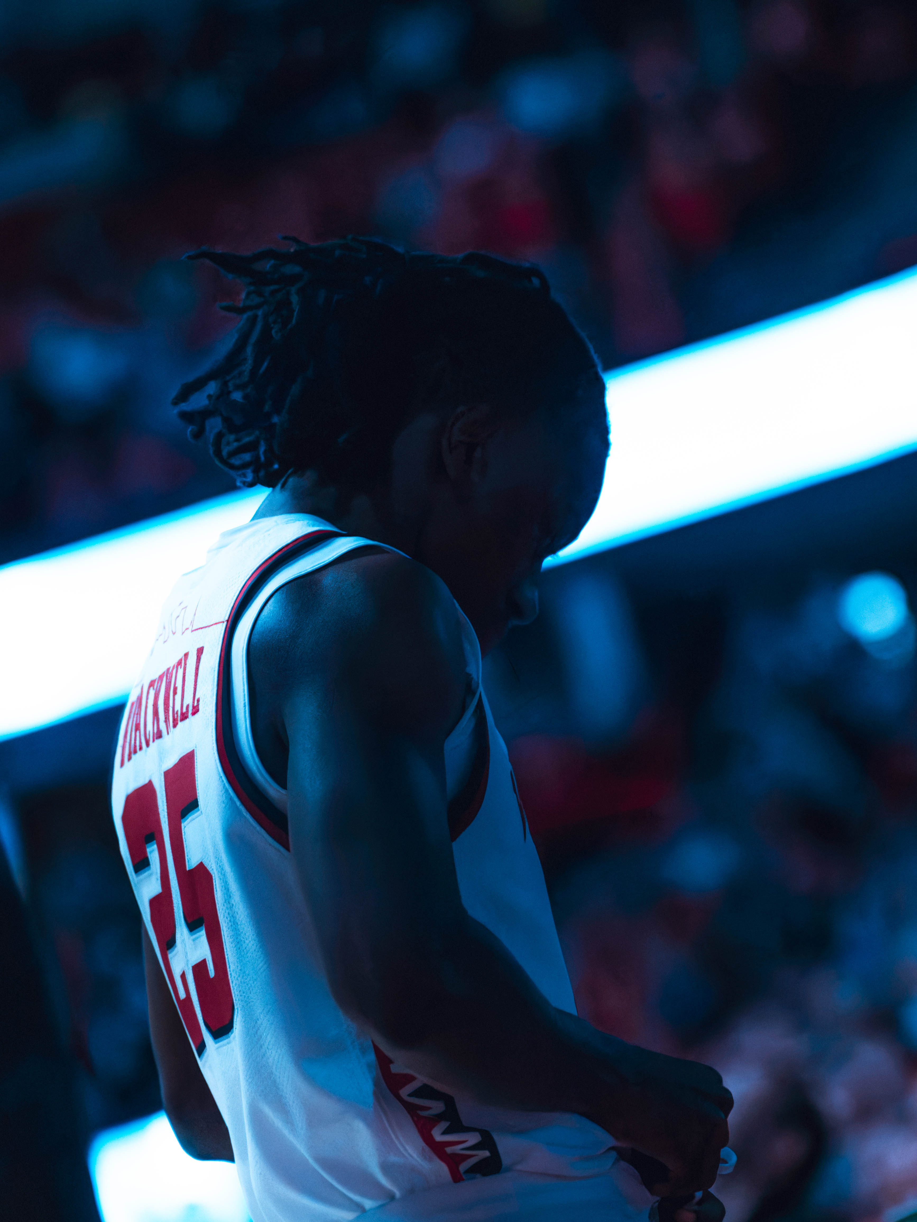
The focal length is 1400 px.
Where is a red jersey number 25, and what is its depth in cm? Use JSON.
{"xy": [185, 902], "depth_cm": 102.2}
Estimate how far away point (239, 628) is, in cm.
95.9
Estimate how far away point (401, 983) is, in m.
0.842
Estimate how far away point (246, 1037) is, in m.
0.974
